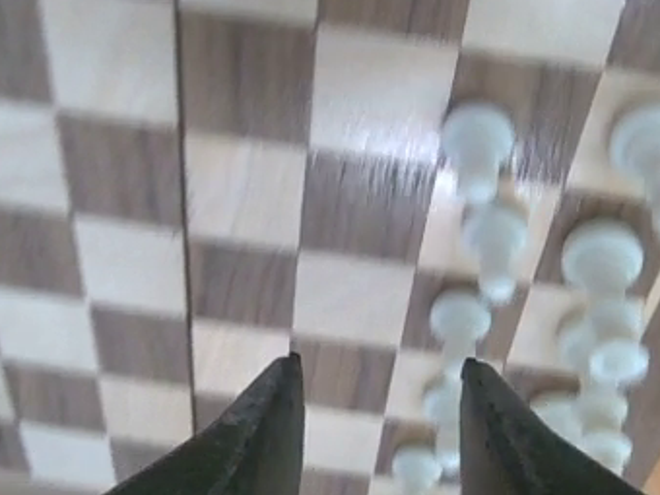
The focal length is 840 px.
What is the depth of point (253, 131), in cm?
19.0
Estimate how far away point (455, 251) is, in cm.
20.9
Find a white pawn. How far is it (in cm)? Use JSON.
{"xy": [480, 134], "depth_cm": 18.4}
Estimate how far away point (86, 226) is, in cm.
21.3
